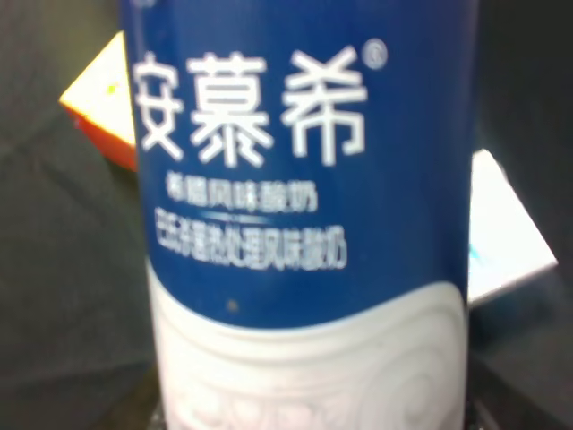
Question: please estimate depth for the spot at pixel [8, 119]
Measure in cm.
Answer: 34.8 cm

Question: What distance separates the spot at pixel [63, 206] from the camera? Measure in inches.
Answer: 12.8 in

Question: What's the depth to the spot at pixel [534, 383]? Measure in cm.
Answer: 28.5 cm

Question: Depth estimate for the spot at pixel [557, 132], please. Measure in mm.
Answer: 344 mm

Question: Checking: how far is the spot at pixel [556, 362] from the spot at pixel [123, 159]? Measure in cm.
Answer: 26.1 cm

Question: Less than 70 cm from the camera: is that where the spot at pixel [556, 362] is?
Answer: yep

